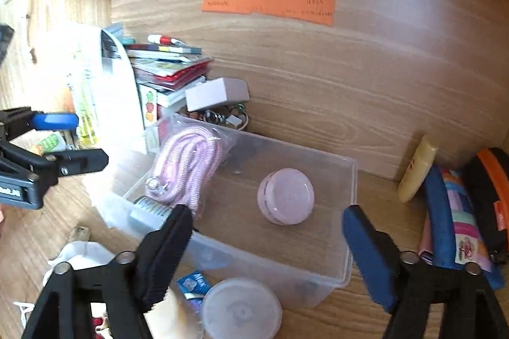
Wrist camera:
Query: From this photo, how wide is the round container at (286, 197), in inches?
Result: The real-world width of the round container at (286, 197) is close to 2.5 inches.
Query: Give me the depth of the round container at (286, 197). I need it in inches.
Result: The round container at (286, 197) sits 9.9 inches from the camera.
